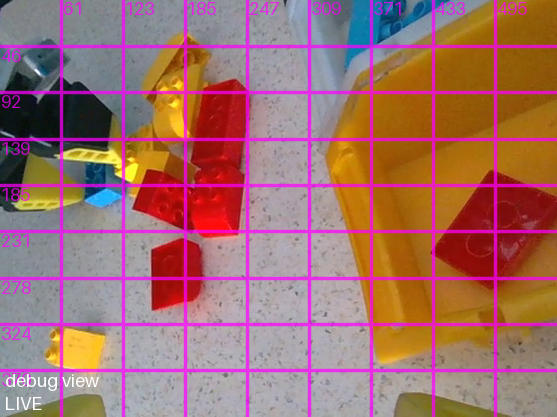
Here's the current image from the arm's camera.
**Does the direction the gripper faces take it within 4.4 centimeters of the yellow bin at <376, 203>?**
nope

